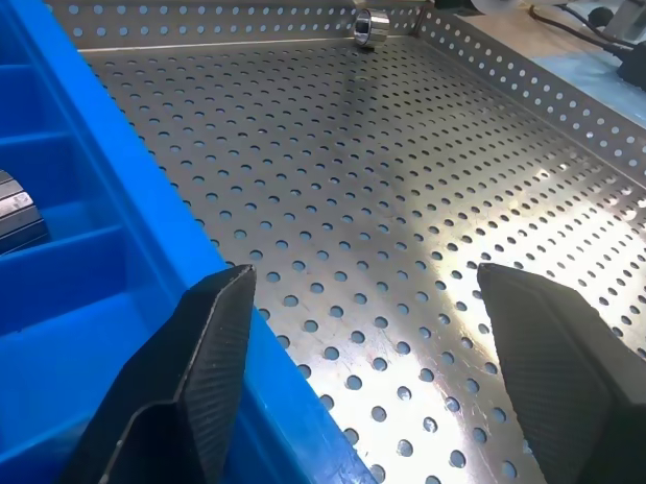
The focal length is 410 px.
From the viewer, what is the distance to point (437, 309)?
204mm

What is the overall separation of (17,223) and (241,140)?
0.140 meters

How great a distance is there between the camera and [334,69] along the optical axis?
1.159 feet

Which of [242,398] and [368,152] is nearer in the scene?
[242,398]

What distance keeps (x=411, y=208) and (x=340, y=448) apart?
0.600ft

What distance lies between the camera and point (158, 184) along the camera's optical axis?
0.133 meters

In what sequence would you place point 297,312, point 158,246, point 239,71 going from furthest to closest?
point 239,71 → point 297,312 → point 158,246

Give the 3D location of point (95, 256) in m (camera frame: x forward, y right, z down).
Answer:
(0.138, -0.077, 0.005)

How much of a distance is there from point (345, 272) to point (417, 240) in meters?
0.057

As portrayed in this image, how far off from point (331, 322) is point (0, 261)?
0.400 ft

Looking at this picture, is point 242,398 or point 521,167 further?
point 521,167

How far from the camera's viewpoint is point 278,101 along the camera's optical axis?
293 mm

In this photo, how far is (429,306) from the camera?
0.204 metres

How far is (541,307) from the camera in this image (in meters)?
0.077

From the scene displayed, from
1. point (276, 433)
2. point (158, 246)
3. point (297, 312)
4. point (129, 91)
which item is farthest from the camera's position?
point (129, 91)

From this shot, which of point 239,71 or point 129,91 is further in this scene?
point 239,71

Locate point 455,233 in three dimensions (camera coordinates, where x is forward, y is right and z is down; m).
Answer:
(0.250, 0.081, -0.006)

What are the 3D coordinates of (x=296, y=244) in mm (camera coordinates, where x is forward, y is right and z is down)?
(209, -13, 1)

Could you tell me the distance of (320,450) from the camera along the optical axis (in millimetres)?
90

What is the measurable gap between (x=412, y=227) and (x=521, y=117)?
232mm

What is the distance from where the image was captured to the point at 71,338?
14.4 centimetres

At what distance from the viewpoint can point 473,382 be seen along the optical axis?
0.182m

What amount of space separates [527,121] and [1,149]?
0.404 meters
